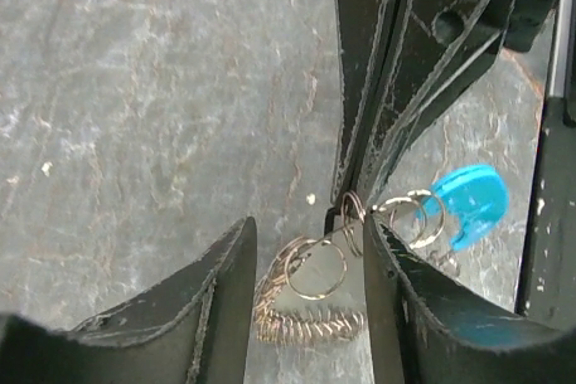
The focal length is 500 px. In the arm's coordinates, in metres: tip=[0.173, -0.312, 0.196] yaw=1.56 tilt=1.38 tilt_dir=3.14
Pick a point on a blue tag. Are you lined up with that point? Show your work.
Blue tag: pixel (474, 195)
Where the gripper would land if lowered vertically: (314, 259)
Error right in the image ≈ 0.060 m
Error up in the image ≈ 0.024 m
Image right, in the arm's axes = (cos(yaw), sin(yaw)) = (cos(1.56), sin(1.56)) = (0.011, 1.000)
Image up, in the arm's axes = (-sin(yaw), cos(yaw)) = (-1.000, 0.011)
Move = error right · image right + error up · image up = 0.060 · (0.011, 1.000) + 0.024 · (-1.000, 0.011) = (-0.023, 0.060) m
Goal = tip + move = (0.173, -0.312) + (-0.023, 0.060) = (0.150, -0.252) m
Distance to move = √((-0.023)² + 0.060²) = 0.064 m
Lined up (within 0.02 m)? 0.064 ≥ 0.02, so no
